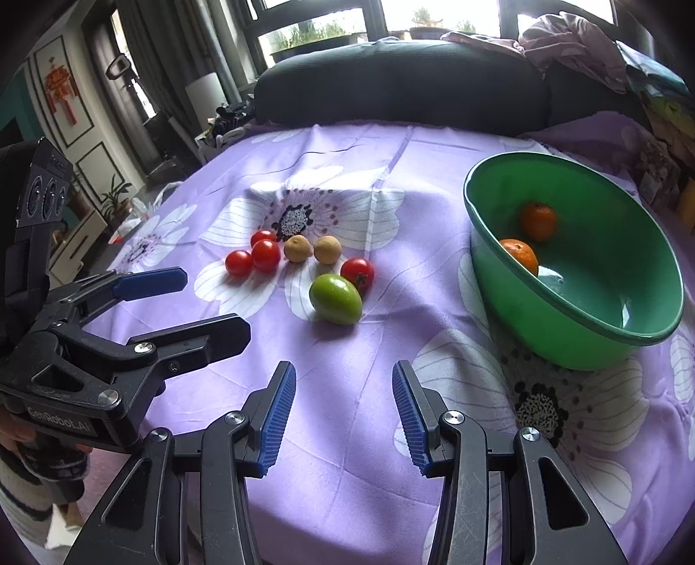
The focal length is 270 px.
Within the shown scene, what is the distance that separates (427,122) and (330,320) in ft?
1.65

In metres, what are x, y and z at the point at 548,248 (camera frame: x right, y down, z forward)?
(0.196, -0.048, 0.202)

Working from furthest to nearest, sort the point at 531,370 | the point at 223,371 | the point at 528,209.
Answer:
the point at 528,209, the point at 223,371, the point at 531,370

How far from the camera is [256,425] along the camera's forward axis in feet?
0.24

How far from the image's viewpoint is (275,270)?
0.26m

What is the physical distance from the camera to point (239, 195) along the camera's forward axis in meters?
0.32

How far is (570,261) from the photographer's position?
0.616 feet

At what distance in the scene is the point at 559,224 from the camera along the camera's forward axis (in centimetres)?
20.4

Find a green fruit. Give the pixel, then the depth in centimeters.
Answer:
(335, 298), 18.8 centimeters

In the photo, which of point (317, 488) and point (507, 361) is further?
point (507, 361)

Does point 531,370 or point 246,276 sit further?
point 246,276

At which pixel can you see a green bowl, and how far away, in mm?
(543, 313), 112 mm

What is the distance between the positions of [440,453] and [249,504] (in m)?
0.11

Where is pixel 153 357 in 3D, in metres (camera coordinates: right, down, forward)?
(-0.066, 0.020, 0.073)

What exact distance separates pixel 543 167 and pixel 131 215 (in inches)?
46.18

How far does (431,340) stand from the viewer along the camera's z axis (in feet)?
0.50

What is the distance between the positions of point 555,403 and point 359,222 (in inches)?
8.93

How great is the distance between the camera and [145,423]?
5.53 inches

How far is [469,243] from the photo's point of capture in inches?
7.40
